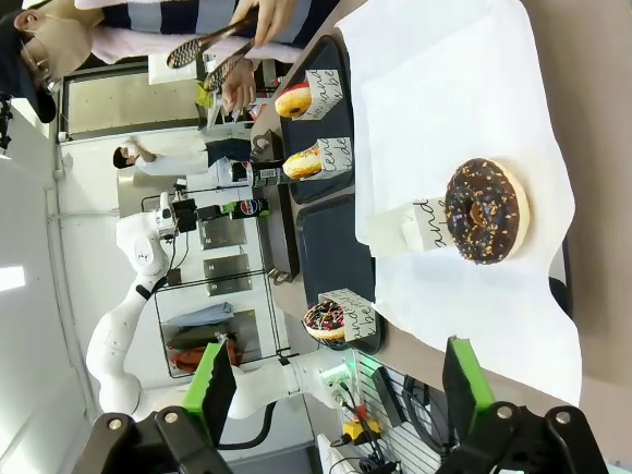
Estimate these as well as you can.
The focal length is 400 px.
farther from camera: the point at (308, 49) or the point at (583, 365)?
the point at (308, 49)

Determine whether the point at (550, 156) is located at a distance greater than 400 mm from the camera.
no

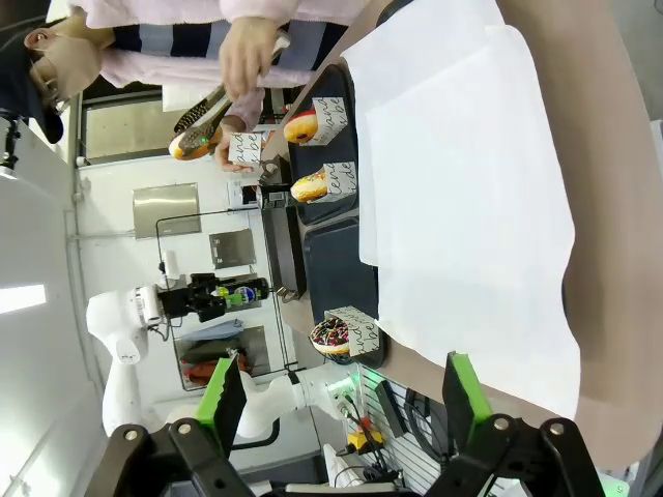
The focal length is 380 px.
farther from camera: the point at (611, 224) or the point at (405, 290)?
the point at (405, 290)

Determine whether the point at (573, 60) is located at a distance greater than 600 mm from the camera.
no

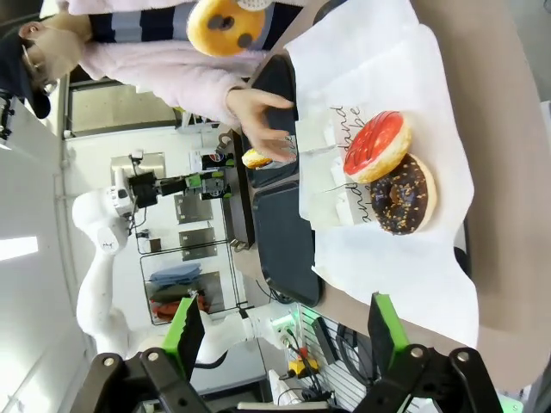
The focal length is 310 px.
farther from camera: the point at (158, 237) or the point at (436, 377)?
the point at (158, 237)

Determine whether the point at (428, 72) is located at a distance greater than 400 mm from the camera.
no

